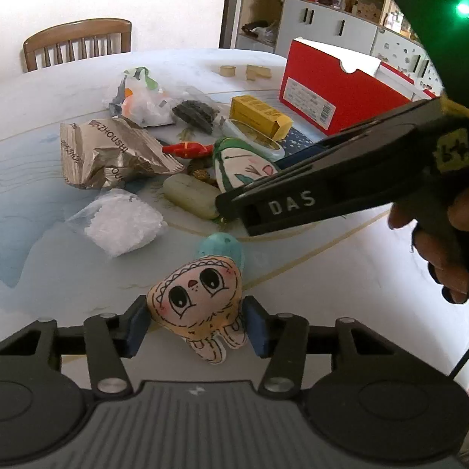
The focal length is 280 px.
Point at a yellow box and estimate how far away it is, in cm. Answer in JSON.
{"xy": [248, 109], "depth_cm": 31.6}
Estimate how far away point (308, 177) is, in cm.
10.5
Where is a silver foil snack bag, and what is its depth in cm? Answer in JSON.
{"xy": [105, 151], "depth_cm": 22.7}
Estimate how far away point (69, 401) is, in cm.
5.1
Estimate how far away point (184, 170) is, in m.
0.263
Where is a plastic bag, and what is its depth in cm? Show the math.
Location: (118, 221)
Edge pixels: (93, 241), (146, 203)
Size in pixels = sqrt((146 - 93)^2 + (241 - 203)^2) = 65 px
Actual size: about 4.9 cm
Distance = focal length * actual size / size in pixels = 280 * 4.9 / 65 = 21.1 cm
